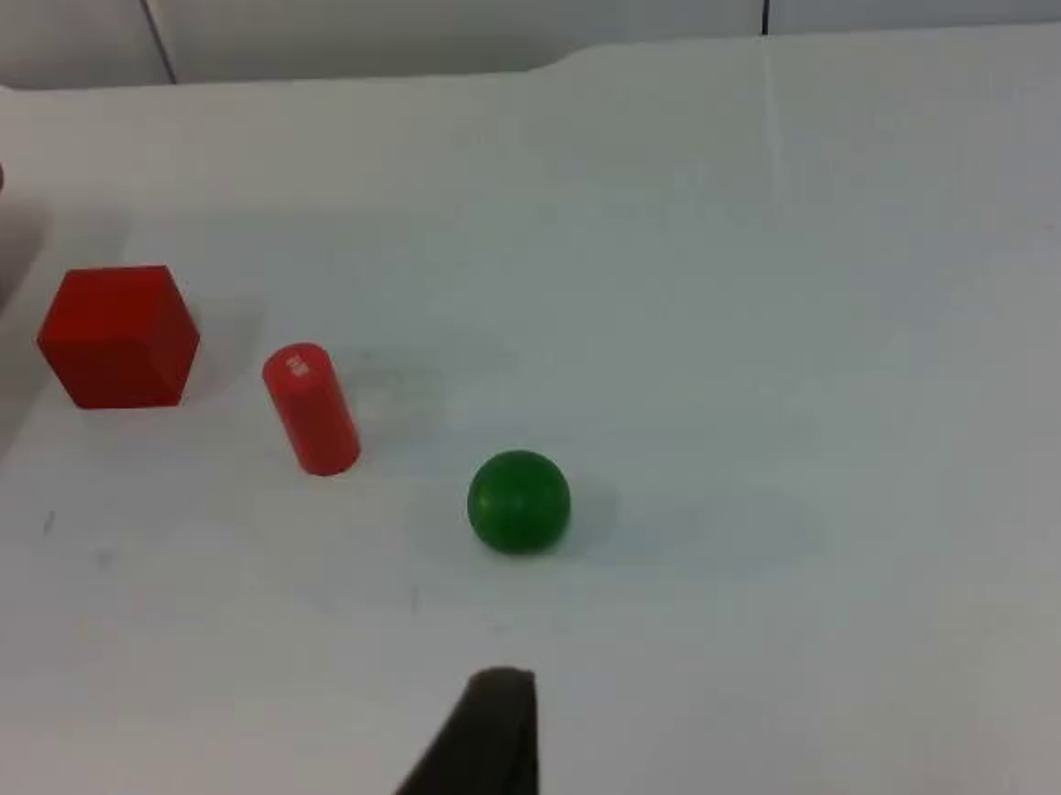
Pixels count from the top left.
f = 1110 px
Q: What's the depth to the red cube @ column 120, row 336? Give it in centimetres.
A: 51 cm
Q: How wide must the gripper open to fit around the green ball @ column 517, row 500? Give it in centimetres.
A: 4 cm
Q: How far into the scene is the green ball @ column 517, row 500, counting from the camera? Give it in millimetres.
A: 456 mm
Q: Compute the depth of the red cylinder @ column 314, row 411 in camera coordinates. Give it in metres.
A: 0.48 m
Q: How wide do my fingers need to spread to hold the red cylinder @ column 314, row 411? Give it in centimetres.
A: 3 cm
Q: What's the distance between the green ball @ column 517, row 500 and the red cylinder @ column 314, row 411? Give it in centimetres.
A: 10 cm
